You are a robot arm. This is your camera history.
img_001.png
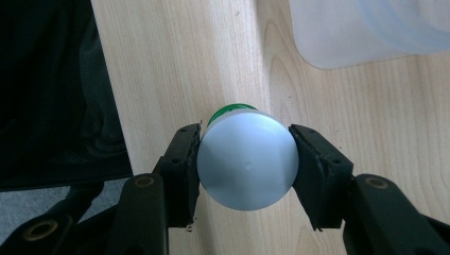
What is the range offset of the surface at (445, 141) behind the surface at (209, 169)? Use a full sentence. Compared with the surface at (209, 169), the surface at (445, 141) is farther from the lens by 4.3 inches.
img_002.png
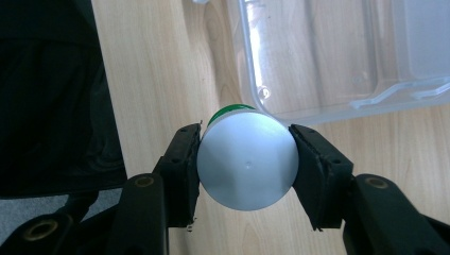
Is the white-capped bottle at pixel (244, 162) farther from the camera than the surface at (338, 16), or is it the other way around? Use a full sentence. Between the white-capped bottle at pixel (244, 162) and the surface at (338, 16), the greater distance from the camera belongs to the surface at (338, 16).
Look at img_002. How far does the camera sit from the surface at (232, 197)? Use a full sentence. The z-distance from the camera to the surface at (232, 197) is 3.5 inches.
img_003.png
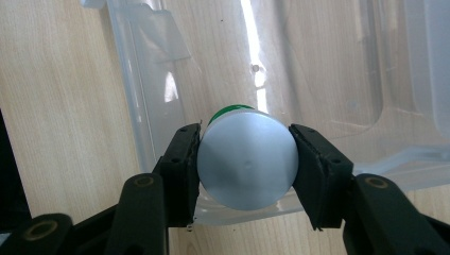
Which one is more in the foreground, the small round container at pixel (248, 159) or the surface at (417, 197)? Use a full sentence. When the small round container at pixel (248, 159) and the surface at (417, 197) are compared by distance to the camera, the closer is the small round container at pixel (248, 159).
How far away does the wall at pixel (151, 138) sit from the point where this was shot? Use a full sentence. The depth of the wall at pixel (151, 138) is 7.9 inches.
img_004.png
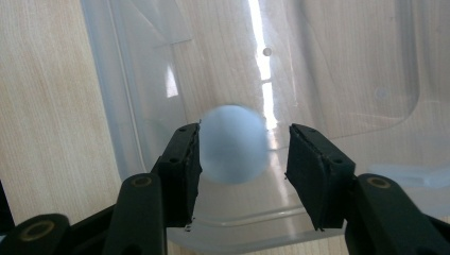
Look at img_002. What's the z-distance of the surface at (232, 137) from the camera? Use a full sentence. The range from the camera to the surface at (232, 137) is 3.3 inches.
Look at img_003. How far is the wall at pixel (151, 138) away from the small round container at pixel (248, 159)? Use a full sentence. The estimated distance from the small round container at pixel (248, 159) to the wall at pixel (151, 138) is 5.3 inches.
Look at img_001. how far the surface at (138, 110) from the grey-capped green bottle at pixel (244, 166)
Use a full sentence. The estimated distance from the grey-capped green bottle at pixel (244, 166) to the surface at (138, 110) is 5.1 inches.
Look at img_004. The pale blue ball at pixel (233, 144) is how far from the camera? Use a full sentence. The z-distance from the camera to the pale blue ball at pixel (233, 144) is 6.8 inches.
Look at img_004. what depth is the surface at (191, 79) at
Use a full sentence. Judging by eye, the surface at (191, 79) is 6.7 inches from the camera.
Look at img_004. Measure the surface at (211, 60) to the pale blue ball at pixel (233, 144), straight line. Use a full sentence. A straight line from the surface at (211, 60) to the pale blue ball at pixel (233, 144) would be 2.5 inches long.
